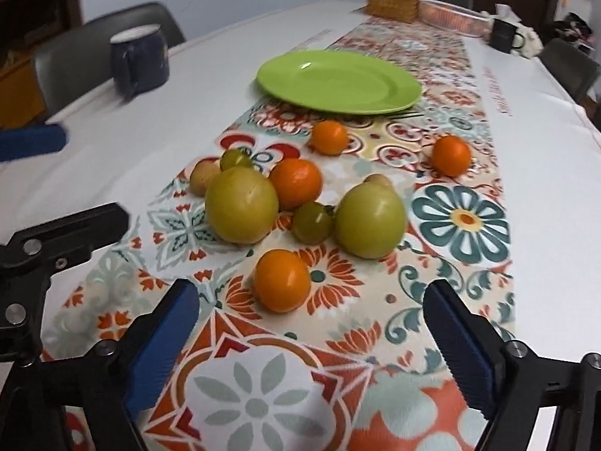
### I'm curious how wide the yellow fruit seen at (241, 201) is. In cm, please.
4.6 centimeters

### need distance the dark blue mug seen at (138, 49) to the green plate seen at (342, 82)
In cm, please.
28.4 centimeters

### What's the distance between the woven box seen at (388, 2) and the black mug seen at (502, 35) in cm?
37.0 centimeters

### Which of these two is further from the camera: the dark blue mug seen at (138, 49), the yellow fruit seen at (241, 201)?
The dark blue mug

